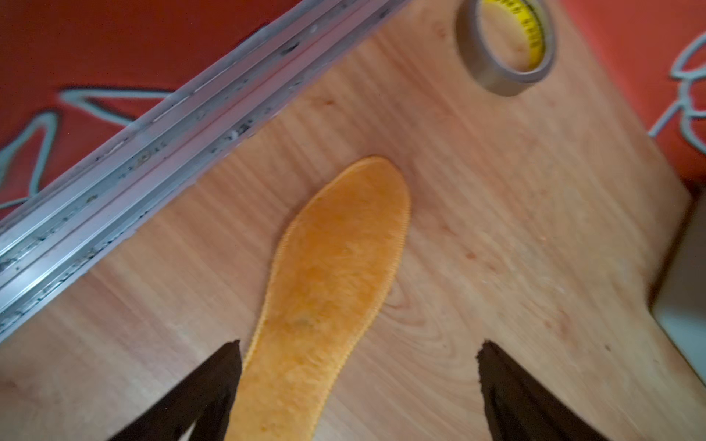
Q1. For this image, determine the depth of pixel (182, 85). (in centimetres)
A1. Roughly 17.0 centimetres

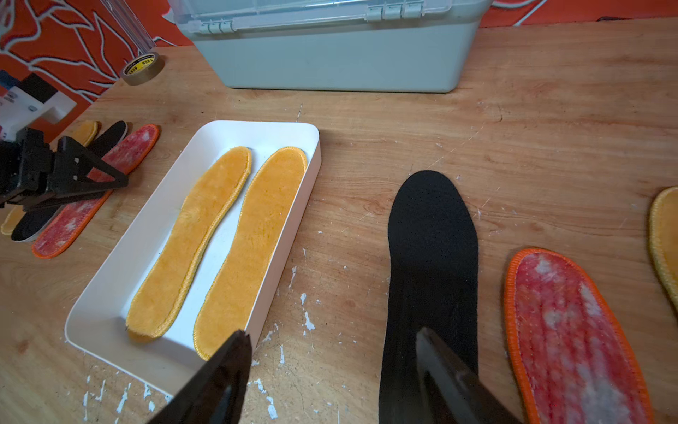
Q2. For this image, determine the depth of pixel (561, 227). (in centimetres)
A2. Roughly 21.7 centimetres

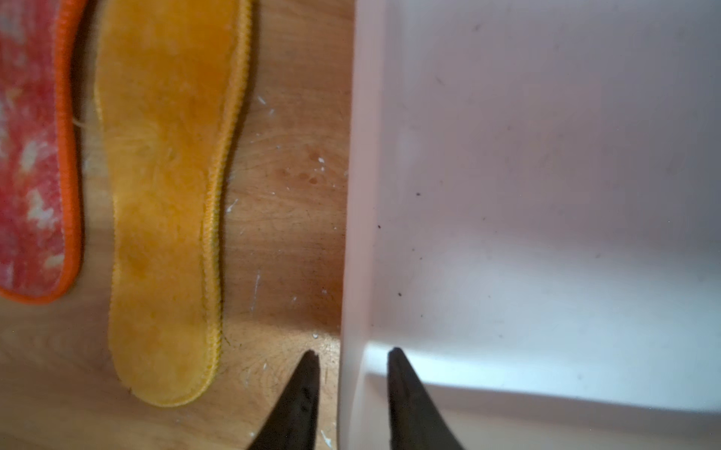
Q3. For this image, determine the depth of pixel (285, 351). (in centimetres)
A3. Roughly 13.3 centimetres

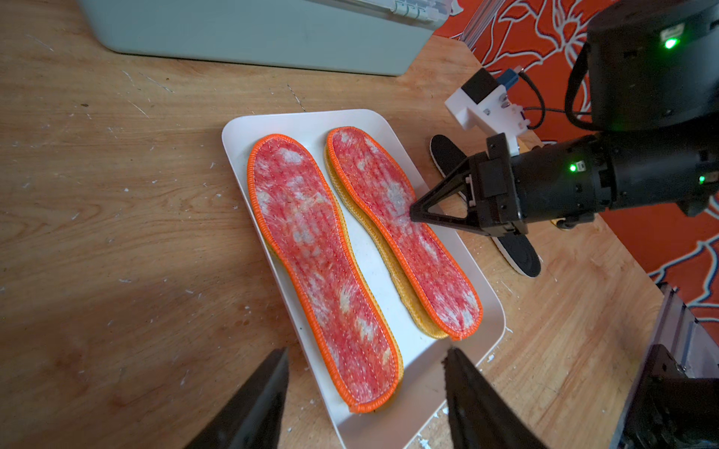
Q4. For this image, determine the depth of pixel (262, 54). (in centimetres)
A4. Roughly 30.1 centimetres

